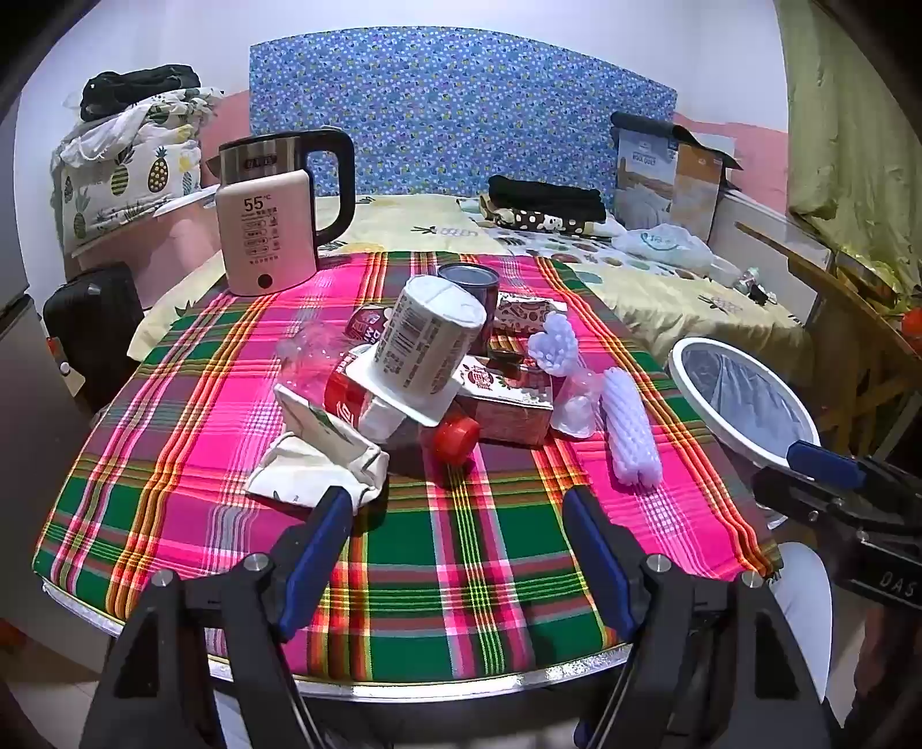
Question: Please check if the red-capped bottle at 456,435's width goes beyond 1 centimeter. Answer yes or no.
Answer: Yes

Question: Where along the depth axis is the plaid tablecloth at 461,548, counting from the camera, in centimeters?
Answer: I'd say 18.3 centimeters.

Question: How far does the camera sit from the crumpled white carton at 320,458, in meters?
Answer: The crumpled white carton at 320,458 sits about 0.198 meters away.

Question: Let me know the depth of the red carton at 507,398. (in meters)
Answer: Roughly 0.232 meters.

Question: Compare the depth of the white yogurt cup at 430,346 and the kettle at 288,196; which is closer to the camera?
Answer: The white yogurt cup is the nearer one.

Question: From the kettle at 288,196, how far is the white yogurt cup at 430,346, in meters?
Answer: About 0.350 meters, straight-line.

